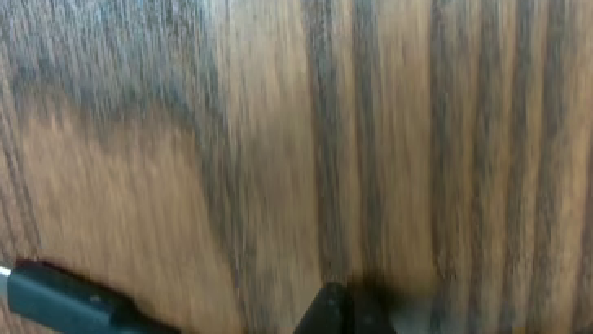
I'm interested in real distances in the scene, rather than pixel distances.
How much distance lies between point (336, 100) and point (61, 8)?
0.181 ft

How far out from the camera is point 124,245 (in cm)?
11.3

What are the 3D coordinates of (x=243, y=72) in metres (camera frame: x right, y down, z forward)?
(-0.009, -0.017, 0.097)

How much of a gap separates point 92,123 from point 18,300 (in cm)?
4.0

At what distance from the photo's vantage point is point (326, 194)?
9.9 cm

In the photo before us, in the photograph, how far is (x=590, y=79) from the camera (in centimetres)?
8.3

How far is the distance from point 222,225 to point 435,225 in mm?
41

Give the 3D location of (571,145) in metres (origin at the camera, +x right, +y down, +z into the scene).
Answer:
(0.047, -0.004, 0.086)

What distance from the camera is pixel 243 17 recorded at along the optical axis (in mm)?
94

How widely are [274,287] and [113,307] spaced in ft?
0.11

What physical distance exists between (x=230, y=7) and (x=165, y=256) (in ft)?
0.17

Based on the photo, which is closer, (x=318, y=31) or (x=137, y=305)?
(x=318, y=31)

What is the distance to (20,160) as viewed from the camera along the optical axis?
114 mm

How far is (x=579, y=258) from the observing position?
0.09 metres

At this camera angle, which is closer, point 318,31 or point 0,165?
point 318,31

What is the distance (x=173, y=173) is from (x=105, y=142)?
15 mm

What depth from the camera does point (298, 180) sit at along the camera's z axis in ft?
0.33

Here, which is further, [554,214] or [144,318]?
[144,318]

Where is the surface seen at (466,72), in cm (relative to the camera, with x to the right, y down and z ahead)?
(2.9, -1.6, 8.7)

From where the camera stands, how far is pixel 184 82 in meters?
0.10

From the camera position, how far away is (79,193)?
0.11m
